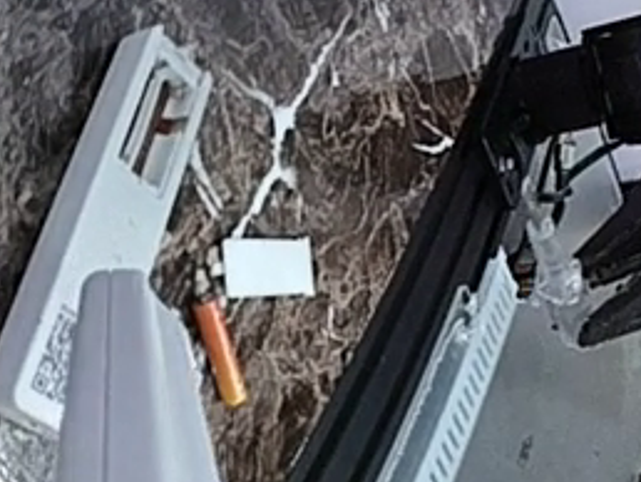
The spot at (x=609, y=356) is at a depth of 79.1 centimetres.
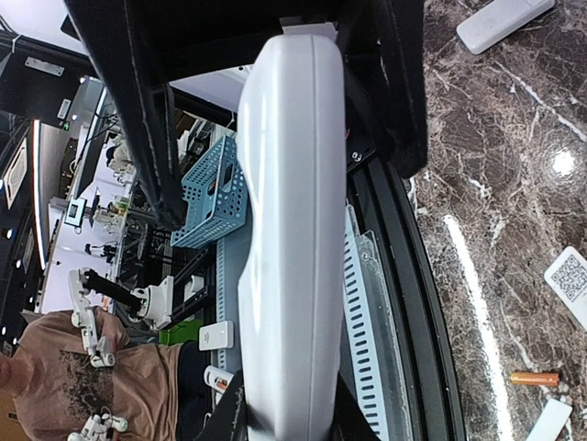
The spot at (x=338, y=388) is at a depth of 7.7 centimetres.
